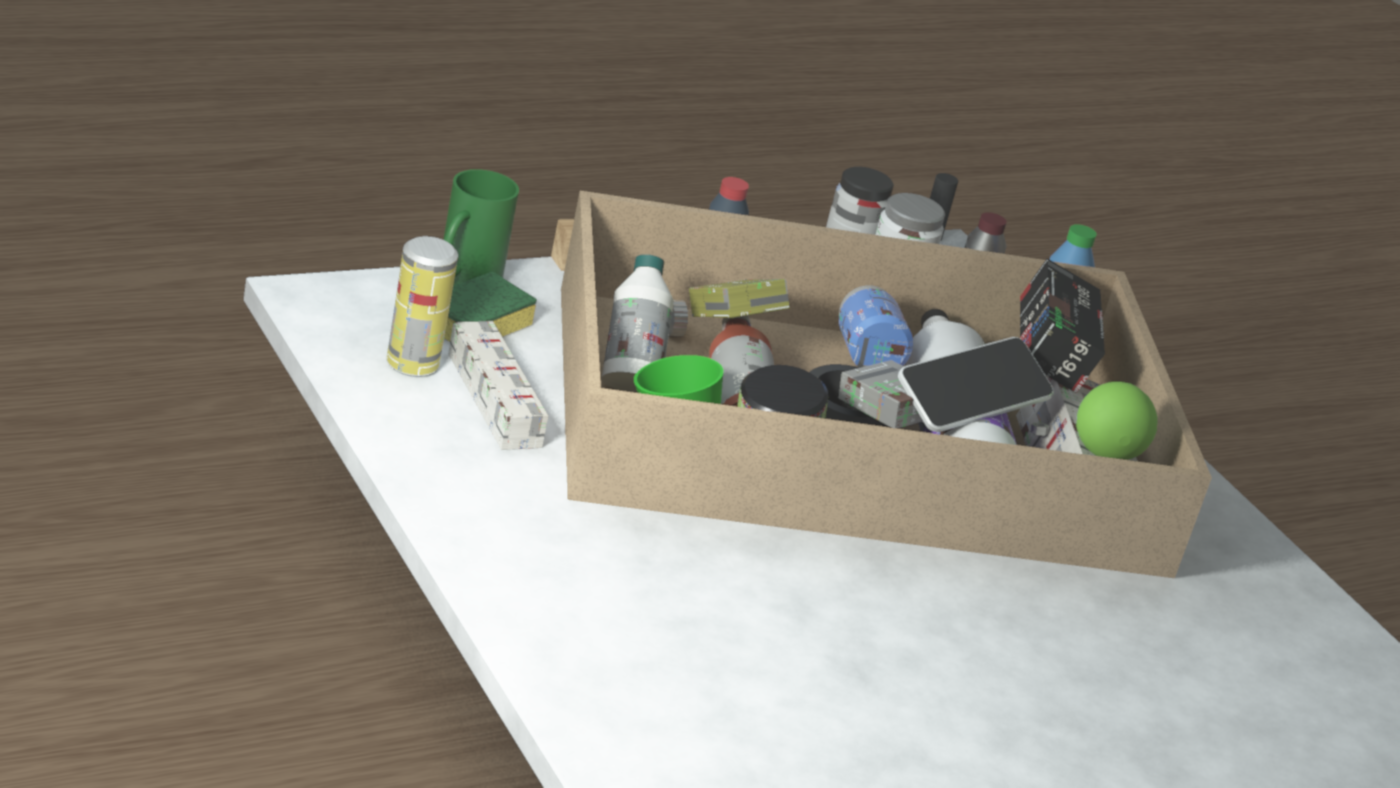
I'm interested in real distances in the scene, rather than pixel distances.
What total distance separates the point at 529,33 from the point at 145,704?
7.315ft

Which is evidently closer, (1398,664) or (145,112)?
(1398,664)

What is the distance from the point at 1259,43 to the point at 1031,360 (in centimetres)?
343.5

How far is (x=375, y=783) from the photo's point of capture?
9.683 feet

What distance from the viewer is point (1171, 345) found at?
14.174ft

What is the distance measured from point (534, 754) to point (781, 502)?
424 millimetres

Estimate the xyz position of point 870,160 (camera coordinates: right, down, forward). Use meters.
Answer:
(0.325, -0.446, 4.720)

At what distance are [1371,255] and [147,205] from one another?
7.683 ft

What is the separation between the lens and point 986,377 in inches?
96.06

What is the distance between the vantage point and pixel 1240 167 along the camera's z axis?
5047mm

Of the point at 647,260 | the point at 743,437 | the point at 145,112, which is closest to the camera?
the point at 743,437

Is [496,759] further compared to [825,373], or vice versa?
[496,759]

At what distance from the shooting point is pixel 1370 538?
12.788ft

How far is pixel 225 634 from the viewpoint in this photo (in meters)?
3.132

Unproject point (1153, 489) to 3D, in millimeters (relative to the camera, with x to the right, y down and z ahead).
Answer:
(431, 91, 2353)

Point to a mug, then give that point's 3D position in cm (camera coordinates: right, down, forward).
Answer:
[480,222], at (-22.7, -17.7, 255.7)

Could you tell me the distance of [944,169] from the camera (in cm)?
475.2

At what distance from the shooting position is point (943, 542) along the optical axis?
7.776 feet
